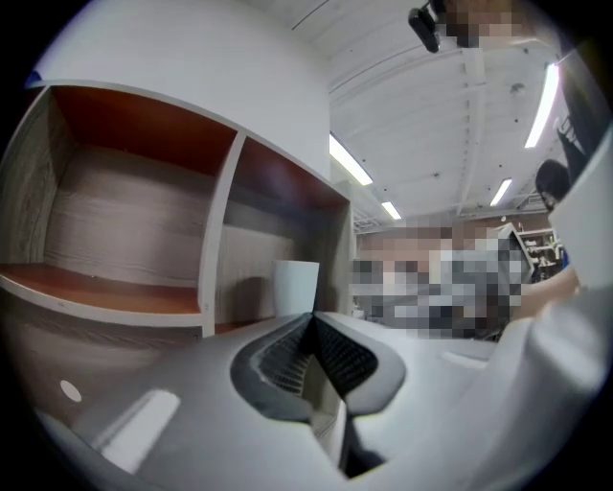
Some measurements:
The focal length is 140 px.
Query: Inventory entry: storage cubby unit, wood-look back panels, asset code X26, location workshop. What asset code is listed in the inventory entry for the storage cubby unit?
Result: The asset code listed is X26.
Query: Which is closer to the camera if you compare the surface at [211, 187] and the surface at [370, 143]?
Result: surface at [211, 187]
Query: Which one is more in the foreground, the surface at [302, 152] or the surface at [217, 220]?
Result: surface at [217, 220]
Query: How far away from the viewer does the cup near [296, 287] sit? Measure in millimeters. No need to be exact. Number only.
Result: 208
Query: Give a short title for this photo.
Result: Gripper Reaching Toward Open Shelving
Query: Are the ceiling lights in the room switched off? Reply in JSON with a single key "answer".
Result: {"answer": "no"}
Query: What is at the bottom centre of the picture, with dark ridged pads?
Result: The gripper's jaws
